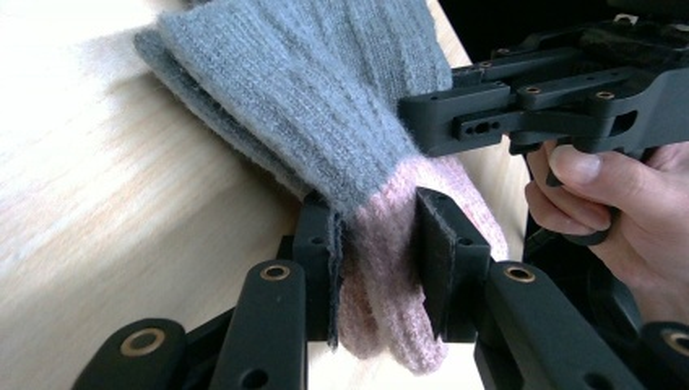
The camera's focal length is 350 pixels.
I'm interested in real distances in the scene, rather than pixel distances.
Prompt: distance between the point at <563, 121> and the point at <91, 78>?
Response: 5.8 in

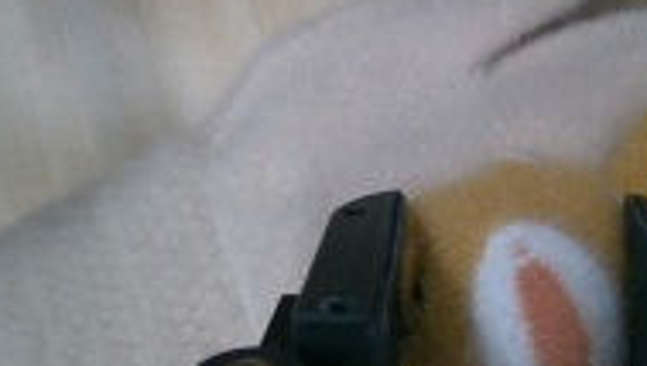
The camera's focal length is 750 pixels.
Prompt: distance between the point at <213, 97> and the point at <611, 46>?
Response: 3.9 in

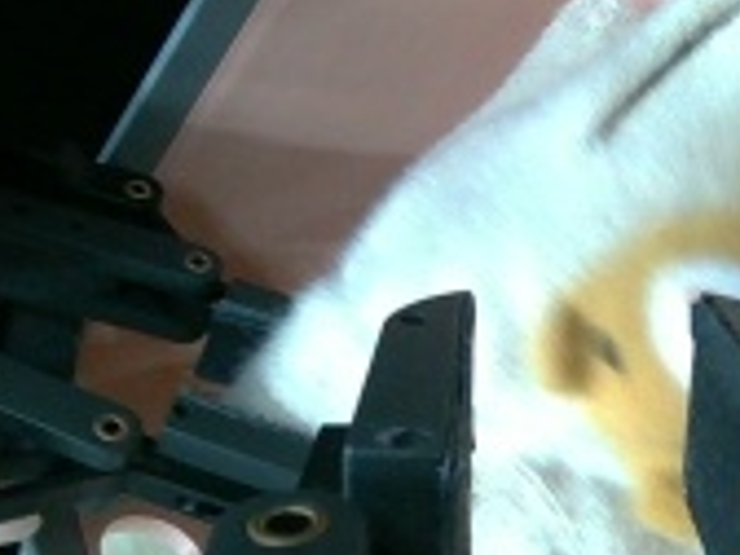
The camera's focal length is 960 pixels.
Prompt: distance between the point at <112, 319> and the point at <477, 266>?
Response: 3.4 in

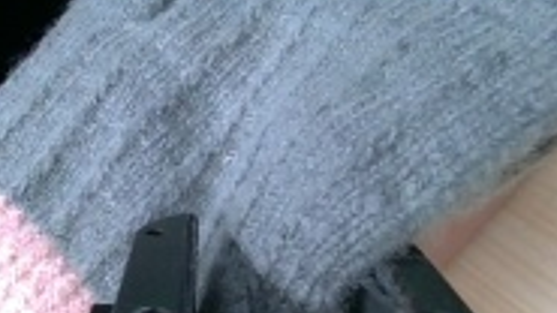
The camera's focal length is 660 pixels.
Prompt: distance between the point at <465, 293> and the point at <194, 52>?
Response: 6.9 in

